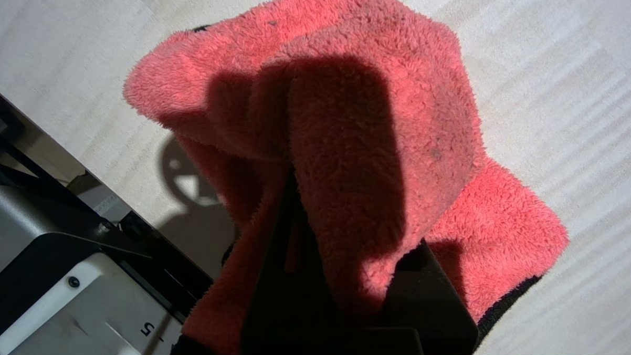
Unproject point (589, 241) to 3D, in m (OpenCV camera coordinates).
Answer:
(0.133, 0.031, 0.163)

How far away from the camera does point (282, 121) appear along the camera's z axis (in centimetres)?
9.8

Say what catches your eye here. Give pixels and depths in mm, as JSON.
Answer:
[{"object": "pink fleece cloth", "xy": [373, 123], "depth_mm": 80}]

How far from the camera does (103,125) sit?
143 millimetres

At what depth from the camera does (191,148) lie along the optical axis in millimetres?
123

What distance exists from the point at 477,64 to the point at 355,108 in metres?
0.097

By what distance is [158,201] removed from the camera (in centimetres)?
14.8

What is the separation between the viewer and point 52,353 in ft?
0.644

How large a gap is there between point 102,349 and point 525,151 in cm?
27.5

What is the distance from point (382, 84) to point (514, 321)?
0.496 feet

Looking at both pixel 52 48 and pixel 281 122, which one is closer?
pixel 281 122

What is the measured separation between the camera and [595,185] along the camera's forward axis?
15.9 cm

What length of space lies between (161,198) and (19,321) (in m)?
0.202

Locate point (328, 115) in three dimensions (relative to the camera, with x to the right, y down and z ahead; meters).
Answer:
(0.003, -0.015, 0.082)

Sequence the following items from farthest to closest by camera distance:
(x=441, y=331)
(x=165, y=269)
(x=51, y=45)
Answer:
(x=165, y=269) > (x=51, y=45) > (x=441, y=331)

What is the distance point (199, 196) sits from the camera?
149 millimetres

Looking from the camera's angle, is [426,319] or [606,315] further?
[606,315]

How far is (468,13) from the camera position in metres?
0.145
